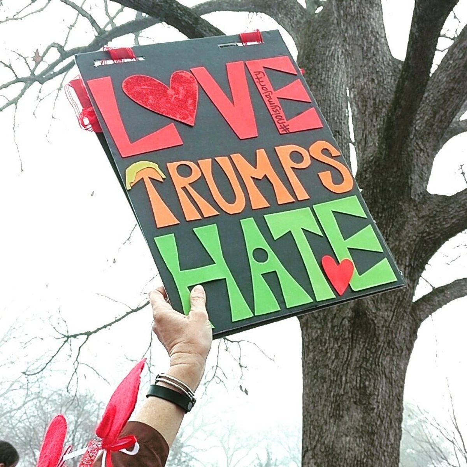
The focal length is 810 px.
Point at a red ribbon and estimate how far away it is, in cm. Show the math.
Position in the image: (84, 105)
Edges: (71, 79), (96, 132)
Apparent size = sqrt((96 - 71)**2 + (132 - 79)**2) = 59 px
True size ~ 10.2 cm
Distance from the camera = focal length * true size / apparent size = 810 * 10.2 / 59 = 140.0 cm
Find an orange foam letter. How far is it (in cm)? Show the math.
Position in the image: (153, 196)
Edges: (136, 162), (169, 225)
Apparent size = sqrt((169 - 136)**2 + (225 - 162)**2) = 71 px
True size ~ 11.4 cm
Distance from the camera = focal length * true size / apparent size = 810 * 11.4 / 71 = 130.1 cm
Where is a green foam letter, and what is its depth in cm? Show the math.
Position in the image: (202, 271)
Edges: (164, 235), (251, 316)
Apparent size = sqrt((251 - 164)**2 + (316 - 235)**2) = 119 px
True size ~ 18.3 cm
Distance from the camera = focal length * true size / apparent size = 810 * 18.3 / 119 = 124.6 cm
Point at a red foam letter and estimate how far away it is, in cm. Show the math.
Position in the image: (118, 126)
Edges: (87, 83), (159, 149)
Apparent size = sqrt((159 - 87)**2 + (149 - 83)**2) = 98 px
True size ~ 16.4 cm
Distance from the camera = focal length * true size / apparent size = 810 * 16.4 / 98 = 135.6 cm
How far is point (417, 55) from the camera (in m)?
1.83
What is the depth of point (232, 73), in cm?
149.0
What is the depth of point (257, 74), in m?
1.50
